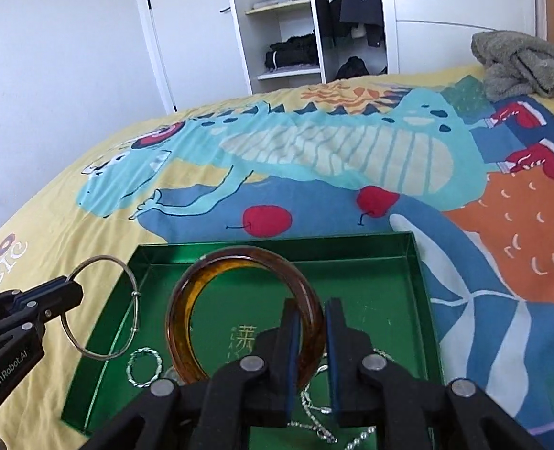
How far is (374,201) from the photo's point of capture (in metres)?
0.313

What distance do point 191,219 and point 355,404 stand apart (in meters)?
0.361

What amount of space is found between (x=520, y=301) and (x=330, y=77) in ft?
4.764

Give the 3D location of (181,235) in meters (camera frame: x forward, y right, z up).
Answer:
(0.368, -0.125, -0.013)

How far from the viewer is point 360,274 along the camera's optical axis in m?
0.262

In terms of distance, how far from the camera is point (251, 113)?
739 millimetres

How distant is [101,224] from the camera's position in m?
0.449

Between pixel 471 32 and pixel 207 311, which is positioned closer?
pixel 207 311

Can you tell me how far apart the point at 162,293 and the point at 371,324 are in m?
0.215

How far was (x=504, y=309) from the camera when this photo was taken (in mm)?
166

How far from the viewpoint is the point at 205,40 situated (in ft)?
6.003

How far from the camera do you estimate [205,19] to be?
1716mm

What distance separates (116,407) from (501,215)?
0.435 meters

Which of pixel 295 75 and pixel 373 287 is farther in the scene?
pixel 295 75

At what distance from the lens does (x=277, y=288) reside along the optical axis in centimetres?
27.2

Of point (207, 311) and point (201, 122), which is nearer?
point (207, 311)

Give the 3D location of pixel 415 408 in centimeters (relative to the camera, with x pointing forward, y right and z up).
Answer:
(5.2, 3.0, -4.2)
